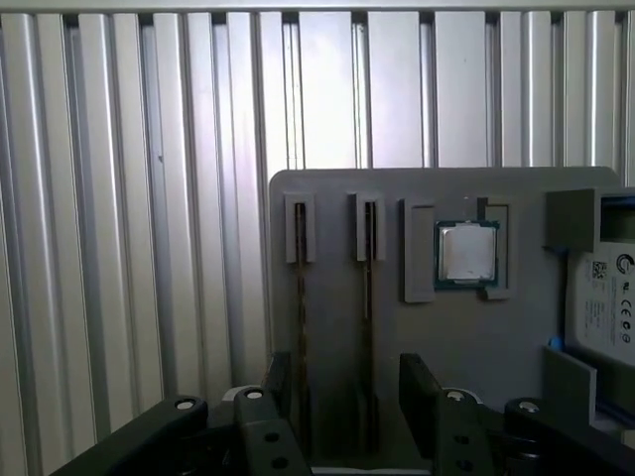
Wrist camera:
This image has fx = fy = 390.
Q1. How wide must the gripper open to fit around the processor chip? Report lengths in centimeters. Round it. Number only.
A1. 3

